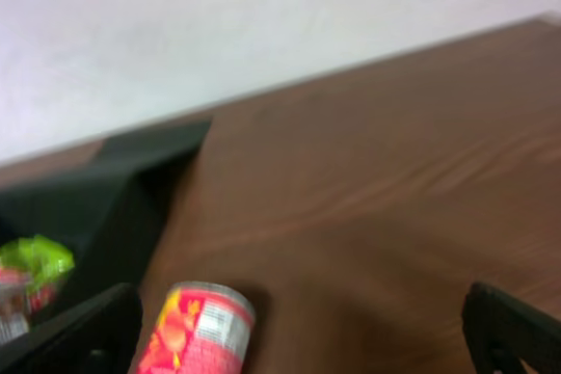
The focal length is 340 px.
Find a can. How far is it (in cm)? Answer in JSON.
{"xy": [199, 338], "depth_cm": 22.1}
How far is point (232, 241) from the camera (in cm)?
37.0
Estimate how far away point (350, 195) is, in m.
0.388
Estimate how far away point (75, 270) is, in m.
0.271
